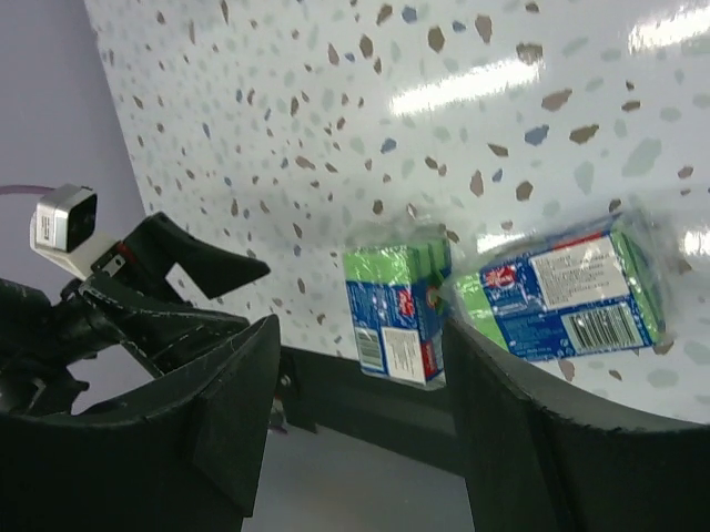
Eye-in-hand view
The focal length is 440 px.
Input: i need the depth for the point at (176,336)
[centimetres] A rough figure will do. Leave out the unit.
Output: 34
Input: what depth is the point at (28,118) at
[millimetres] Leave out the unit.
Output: 670
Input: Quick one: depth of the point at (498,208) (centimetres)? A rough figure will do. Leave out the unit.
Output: 35
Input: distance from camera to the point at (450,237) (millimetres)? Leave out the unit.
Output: 389
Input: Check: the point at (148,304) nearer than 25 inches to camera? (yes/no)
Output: yes
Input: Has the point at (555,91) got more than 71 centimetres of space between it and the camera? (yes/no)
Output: no
